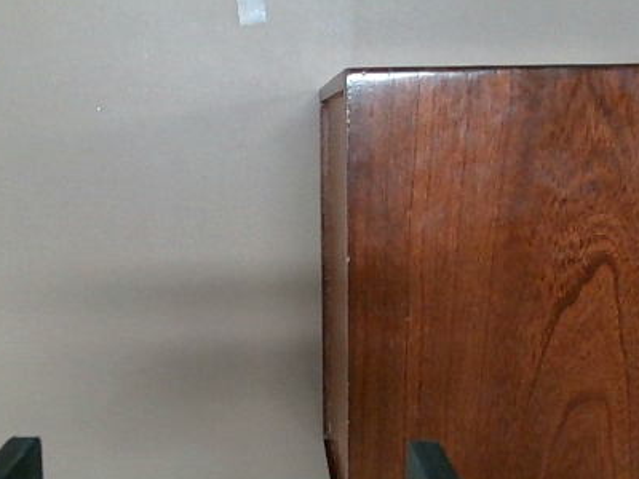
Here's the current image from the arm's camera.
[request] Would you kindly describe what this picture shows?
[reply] The picture shows the corner of a glossy wooden item on the right against a plain surface, with a small pale patch near the top and dark gripper tips at the bottom edge.
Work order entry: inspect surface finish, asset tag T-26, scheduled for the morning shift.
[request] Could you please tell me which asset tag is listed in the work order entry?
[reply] Asset tag T-26
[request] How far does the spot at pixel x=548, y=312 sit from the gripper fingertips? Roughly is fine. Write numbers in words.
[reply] Two hundred eighty-one millimetres
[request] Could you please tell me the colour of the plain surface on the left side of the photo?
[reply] The plain surface on the left is greyish beige.
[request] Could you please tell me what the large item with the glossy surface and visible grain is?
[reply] It looks like a piece of polished wooden furniture or a wooden panel.
